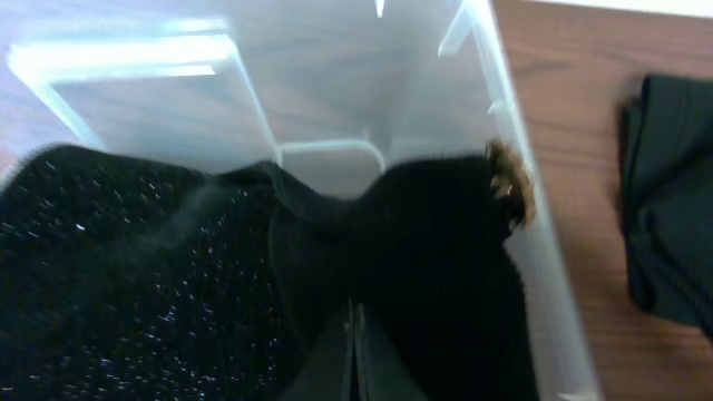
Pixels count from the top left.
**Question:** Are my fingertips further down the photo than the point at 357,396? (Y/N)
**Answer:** N.

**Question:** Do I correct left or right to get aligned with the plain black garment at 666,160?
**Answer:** Right for the plain black garment at 666,160.

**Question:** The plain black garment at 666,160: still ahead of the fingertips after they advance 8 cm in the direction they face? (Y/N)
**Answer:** Y

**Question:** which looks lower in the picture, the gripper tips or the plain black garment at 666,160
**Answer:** The gripper tips are lower in the picture.

